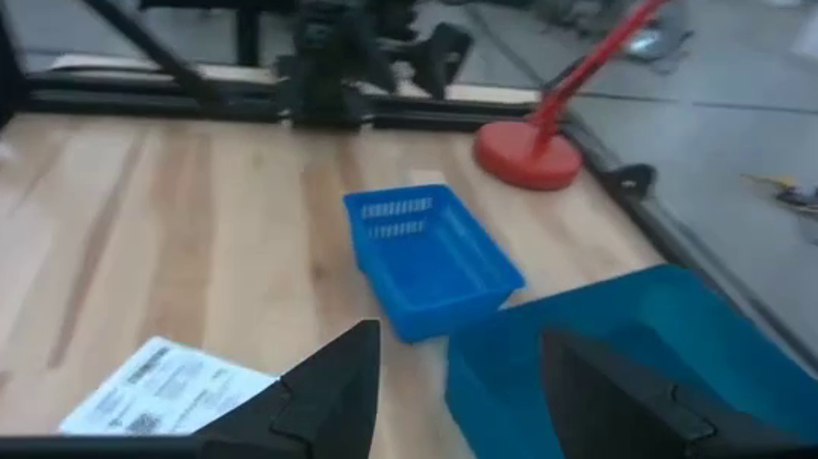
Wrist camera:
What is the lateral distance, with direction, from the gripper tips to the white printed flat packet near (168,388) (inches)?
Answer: From here, 6.5in to the left.
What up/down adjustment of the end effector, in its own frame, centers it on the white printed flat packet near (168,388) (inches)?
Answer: It's 5.2in down in the gripper's frame.
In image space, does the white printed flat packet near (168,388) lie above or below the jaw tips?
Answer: The white printed flat packet near (168,388) appears below the jaw tips in the frame.
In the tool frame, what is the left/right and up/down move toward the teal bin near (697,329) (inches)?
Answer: Move 9.5in to the right and 6.4in down.
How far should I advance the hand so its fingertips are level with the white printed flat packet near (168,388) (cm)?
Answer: 16.0cm more.
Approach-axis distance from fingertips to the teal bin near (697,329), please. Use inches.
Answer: About 11.4in along the axis.
